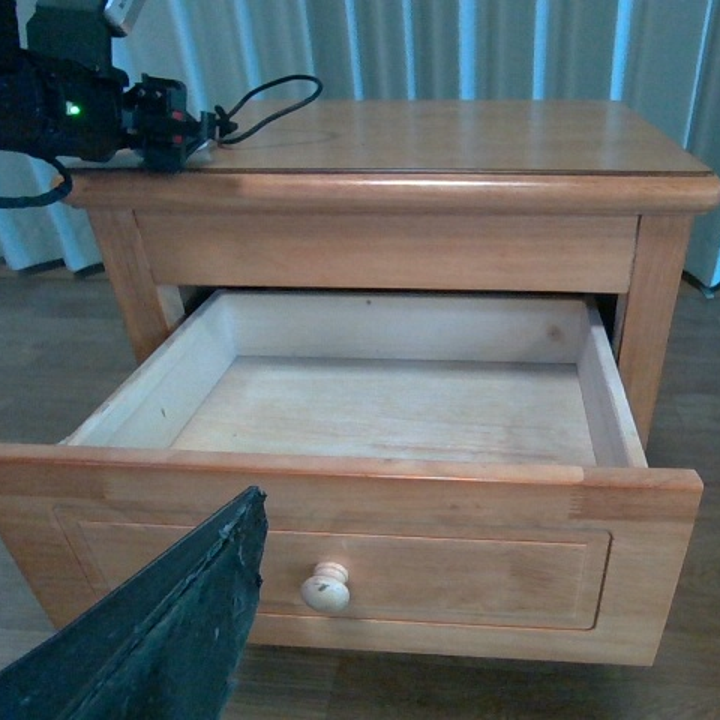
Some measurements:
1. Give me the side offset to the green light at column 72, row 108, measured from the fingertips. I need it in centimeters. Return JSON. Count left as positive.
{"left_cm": 24.3}
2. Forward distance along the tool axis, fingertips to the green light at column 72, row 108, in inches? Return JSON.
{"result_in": 12.6}
